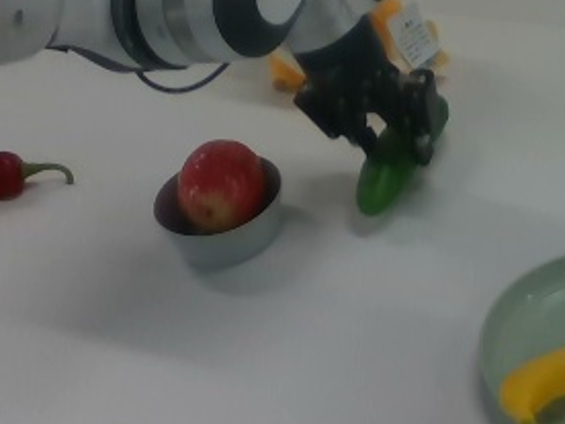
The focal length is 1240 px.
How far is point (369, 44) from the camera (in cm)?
105.7
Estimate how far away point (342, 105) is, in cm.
110.4
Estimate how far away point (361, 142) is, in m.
1.153
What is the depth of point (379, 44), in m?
1.072
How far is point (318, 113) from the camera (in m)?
1.137
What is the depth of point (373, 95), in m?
1.089
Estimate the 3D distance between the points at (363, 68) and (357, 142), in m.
0.115
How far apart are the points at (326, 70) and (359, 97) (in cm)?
6.2
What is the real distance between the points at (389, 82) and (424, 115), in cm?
4.4
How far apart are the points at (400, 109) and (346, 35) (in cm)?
10.1
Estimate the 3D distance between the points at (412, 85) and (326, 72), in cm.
7.8
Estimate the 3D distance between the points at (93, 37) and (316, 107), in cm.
25.2
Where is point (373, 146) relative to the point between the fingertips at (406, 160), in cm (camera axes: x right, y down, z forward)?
-3.1, -1.3, 0.0
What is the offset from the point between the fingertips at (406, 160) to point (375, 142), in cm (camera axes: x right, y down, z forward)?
-2.9, -1.7, 0.4
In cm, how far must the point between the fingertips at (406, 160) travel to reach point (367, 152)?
3.8
